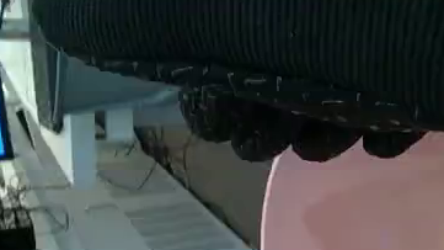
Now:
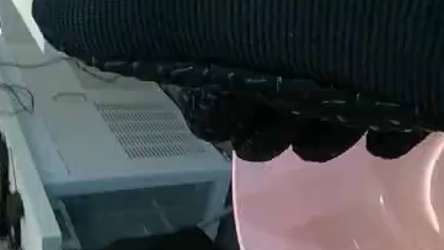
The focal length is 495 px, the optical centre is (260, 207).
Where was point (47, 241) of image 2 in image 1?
out of view
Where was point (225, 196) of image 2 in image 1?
out of view
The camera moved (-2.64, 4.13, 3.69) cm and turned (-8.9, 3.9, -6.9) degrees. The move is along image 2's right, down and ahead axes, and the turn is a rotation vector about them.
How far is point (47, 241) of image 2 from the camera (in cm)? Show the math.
In image 1: out of view, so can't triangulate
Depth ~ 124.4 cm
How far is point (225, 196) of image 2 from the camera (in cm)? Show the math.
In image 1: out of view, so can't triangulate
Depth ~ 190.8 cm
